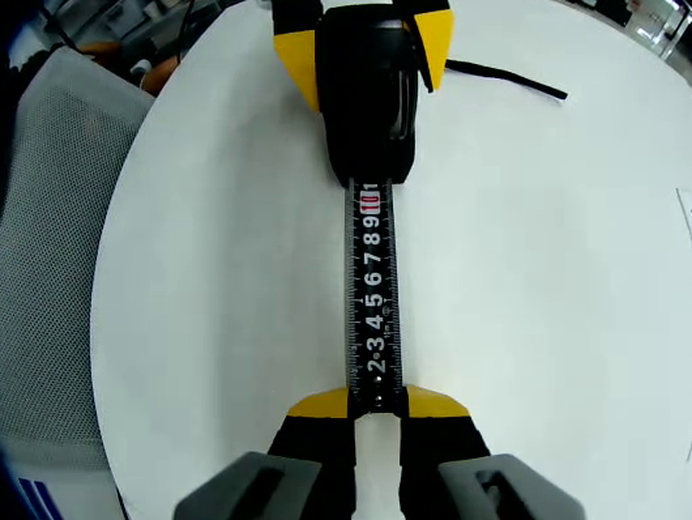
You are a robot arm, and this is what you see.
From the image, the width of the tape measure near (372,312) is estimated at two centimetres.
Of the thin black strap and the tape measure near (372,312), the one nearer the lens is the tape measure.
